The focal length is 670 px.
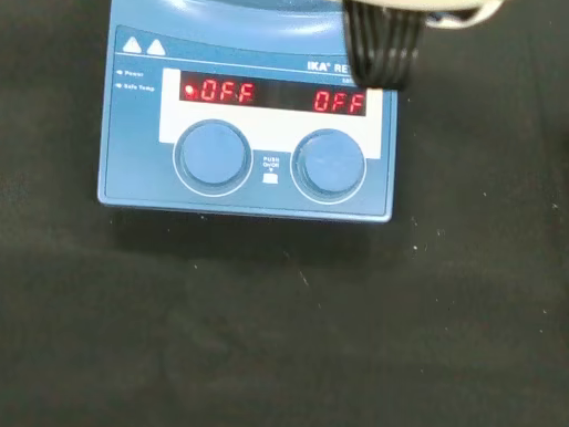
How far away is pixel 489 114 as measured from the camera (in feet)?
1.467

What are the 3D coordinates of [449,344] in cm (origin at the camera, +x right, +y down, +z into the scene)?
(9.1, 7.3, 37.3)

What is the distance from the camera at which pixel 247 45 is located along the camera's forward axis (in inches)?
14.64

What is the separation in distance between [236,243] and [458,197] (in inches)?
5.57

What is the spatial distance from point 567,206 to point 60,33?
33.1 cm

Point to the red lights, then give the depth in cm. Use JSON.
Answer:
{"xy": [273, 95], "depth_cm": 37.0}

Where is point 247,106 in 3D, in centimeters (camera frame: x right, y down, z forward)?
(-2.0, -5.8, 36.7)

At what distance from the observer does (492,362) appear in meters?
0.373

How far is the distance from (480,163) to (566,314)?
0.105 meters

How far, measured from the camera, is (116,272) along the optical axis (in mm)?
359

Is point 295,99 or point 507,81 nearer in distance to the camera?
point 295,99

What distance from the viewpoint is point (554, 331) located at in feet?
1.272

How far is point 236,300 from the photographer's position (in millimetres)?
364

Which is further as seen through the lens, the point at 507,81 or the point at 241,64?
the point at 507,81

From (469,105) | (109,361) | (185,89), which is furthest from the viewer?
(469,105)

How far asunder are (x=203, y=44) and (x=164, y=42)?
21mm

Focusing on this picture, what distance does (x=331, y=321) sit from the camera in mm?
368

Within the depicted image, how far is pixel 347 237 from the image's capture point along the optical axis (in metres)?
0.391
